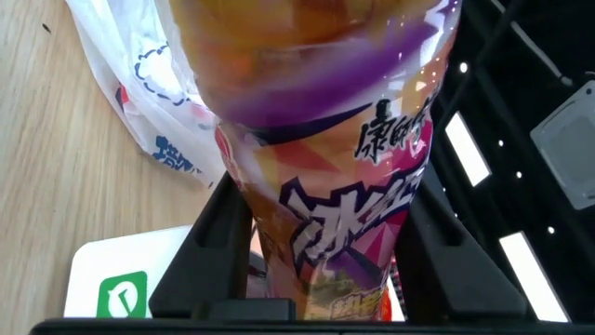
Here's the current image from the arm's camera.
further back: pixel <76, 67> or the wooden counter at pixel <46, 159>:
Pixel <76, 67>.
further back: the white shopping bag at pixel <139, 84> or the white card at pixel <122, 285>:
The white shopping bag.
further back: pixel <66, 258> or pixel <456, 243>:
Pixel <66, 258>.
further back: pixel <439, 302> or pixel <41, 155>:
Pixel <41, 155>.
